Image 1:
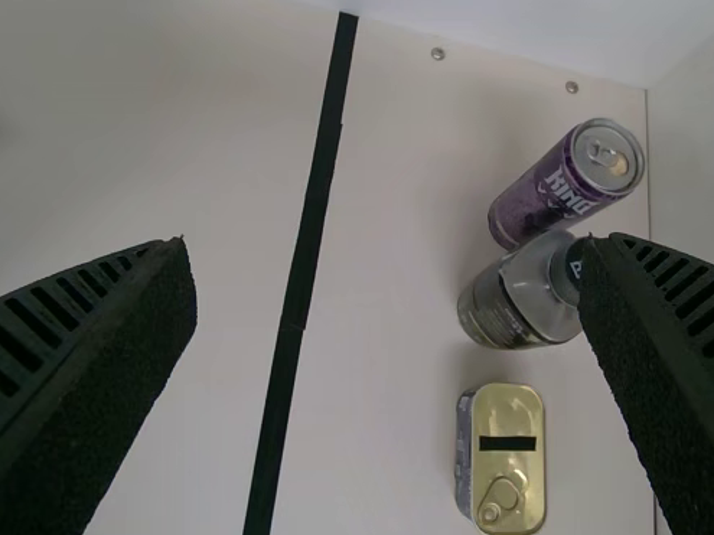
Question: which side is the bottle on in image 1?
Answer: right

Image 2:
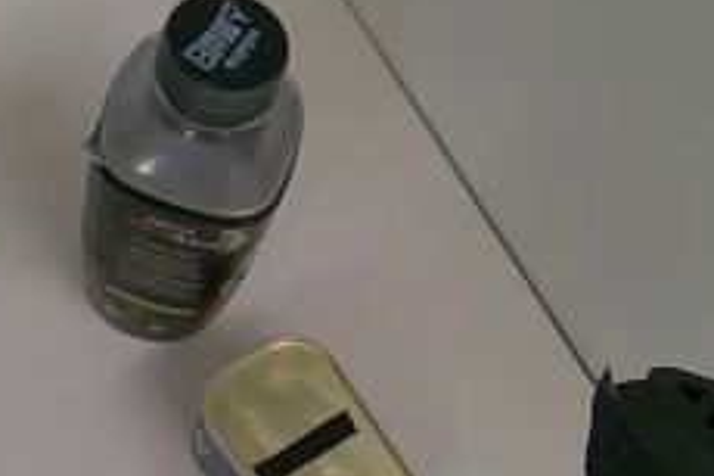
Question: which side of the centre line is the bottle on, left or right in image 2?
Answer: left

